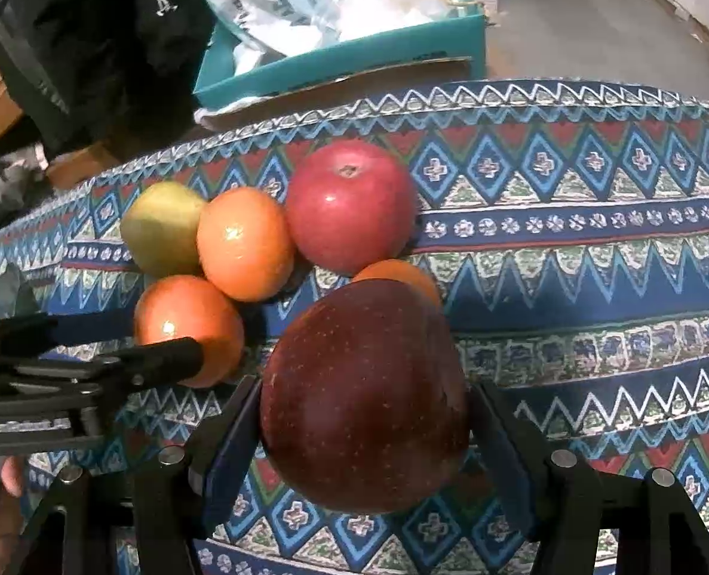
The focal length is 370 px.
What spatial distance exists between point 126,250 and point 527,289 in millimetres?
299

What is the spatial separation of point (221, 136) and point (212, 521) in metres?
0.273

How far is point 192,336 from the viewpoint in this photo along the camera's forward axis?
6.65 inches

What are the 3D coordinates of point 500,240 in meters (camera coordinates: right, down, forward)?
(0.083, -0.027, 0.199)

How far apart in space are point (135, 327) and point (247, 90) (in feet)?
1.037

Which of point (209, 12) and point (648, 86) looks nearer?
point (648, 86)

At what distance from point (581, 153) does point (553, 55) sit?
0.836 meters

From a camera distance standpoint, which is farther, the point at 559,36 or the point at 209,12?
the point at 559,36

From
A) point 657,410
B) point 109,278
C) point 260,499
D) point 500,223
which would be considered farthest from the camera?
point 109,278

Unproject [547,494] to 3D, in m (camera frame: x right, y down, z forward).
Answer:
(0.041, 0.045, 0.062)

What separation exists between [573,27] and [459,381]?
4.001 ft

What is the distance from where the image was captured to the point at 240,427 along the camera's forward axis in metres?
0.090

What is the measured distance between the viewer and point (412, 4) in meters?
0.329

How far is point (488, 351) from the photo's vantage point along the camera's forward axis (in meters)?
0.180

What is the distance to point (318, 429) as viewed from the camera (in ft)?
0.291

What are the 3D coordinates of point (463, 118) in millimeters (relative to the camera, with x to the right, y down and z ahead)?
(70, -111, 216)

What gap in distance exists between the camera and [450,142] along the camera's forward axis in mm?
218

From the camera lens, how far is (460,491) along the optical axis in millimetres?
156

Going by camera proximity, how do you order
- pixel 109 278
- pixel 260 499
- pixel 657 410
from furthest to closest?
pixel 109 278
pixel 260 499
pixel 657 410

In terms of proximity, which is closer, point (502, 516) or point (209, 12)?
point (502, 516)

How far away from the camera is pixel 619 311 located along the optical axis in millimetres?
163

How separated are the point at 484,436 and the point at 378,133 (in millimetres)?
198

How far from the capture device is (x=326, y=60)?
34.4cm
